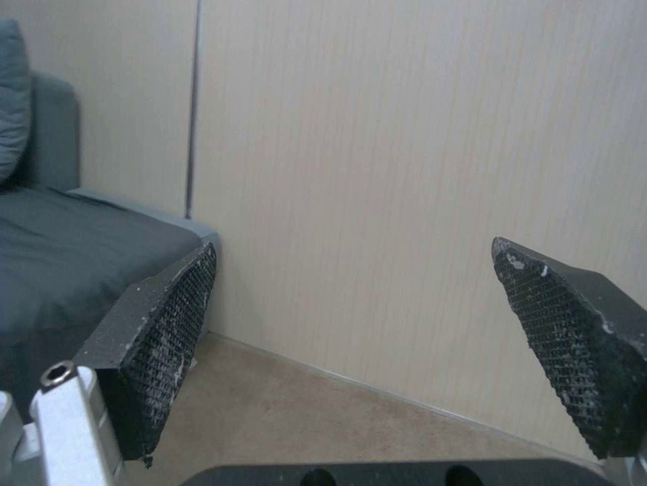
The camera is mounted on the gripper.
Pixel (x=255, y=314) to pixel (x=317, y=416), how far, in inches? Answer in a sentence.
The real-world distance between pixel (x=255, y=314) and pixel (x=317, y=416) is approximately 13.0 inches.
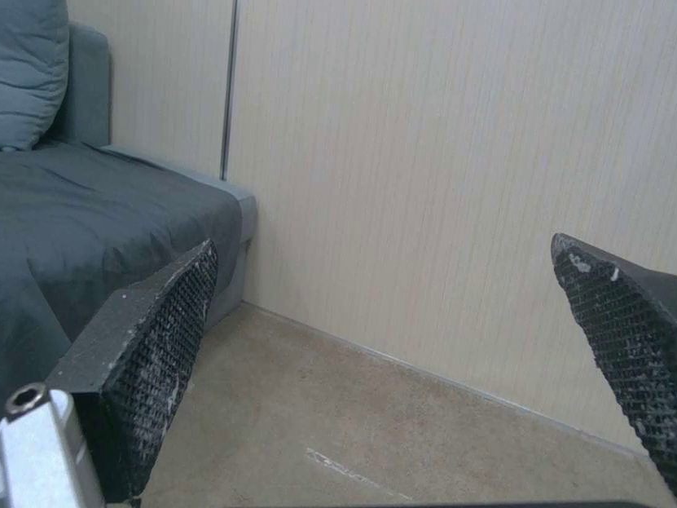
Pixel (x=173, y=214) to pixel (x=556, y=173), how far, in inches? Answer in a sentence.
The real-world distance between pixel (x=173, y=214) and pixel (x=556, y=173) is approximately 35.5 inches.
